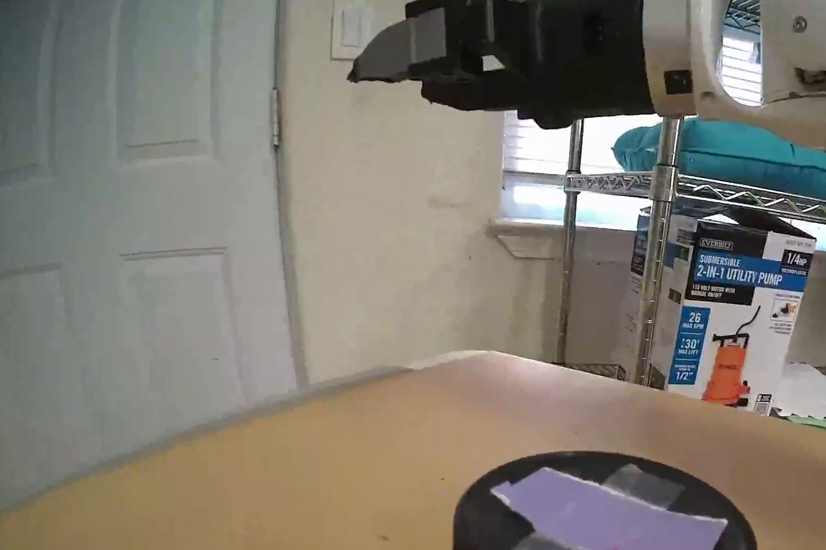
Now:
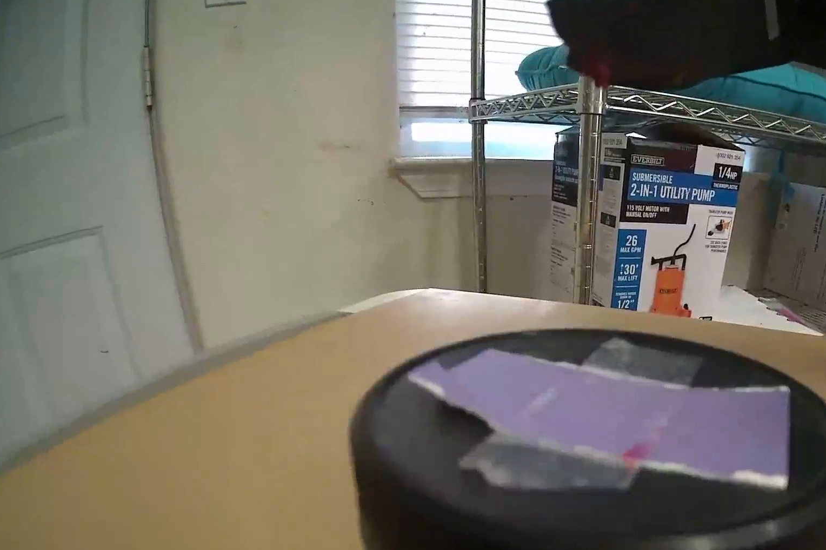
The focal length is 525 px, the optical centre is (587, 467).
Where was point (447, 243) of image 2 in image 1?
[534, 301]
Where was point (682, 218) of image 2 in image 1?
[747, 299]
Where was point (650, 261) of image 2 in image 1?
[711, 338]
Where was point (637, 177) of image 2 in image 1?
[704, 259]
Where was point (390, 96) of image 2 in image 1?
[495, 161]
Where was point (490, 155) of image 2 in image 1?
[580, 223]
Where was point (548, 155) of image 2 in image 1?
[633, 227]
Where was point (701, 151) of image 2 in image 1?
[771, 238]
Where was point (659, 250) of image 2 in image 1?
[721, 328]
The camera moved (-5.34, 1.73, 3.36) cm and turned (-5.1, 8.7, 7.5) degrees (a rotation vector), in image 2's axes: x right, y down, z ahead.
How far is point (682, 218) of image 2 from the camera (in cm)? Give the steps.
Match in image 1: (747, 299)
Lens distortion: small
Corrected for the turn = (747, 299) rotated by (5.1, -8.7, -7.5) degrees = (641, 237)
Parallax in x = 641 - 682 = -41 px
Pixels from centre = 641 - 587 = 54 px
Depth = (focal length * move right - pixels from centre * move ahead) / parallax = (525 * (-5.34) - 54 * 3.36) / (-41) = (-2803.5 - 181.44) / (-41) = -2984.94 / (-41) = 72.8 cm
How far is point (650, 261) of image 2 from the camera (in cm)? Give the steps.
Match in image 1: (711, 338)
Lens distortion: small
Corrected for the turn = (711, 338) rotated by (5.1, -8.7, -7.5) degrees = (611, 281)
Parallax in x = 611 - 650 = -39 px
Pixels from centre = 611 - 587 = 24 px
Depth = (focal length * move right - pixels from centre * move ahead) / parallax = (525 * (-5.34) - 24 * 3.36) / (-39) = (-2803.5 - 80.64) / (-39) = -2884.14 / (-39) = 74.0 cm
